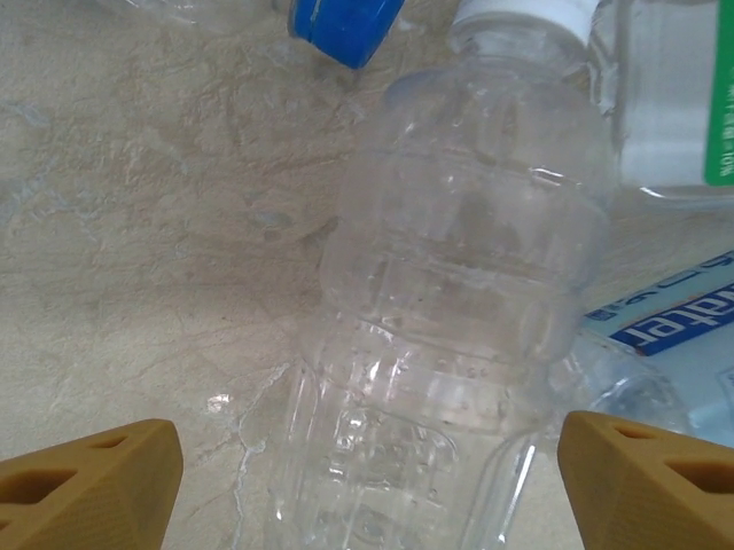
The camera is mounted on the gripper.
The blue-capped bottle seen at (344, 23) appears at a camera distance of 10.0 centimeters.
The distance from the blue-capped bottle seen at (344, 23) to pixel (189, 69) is 5.6 centimeters.
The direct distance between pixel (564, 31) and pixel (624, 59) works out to 2.2 centimeters.
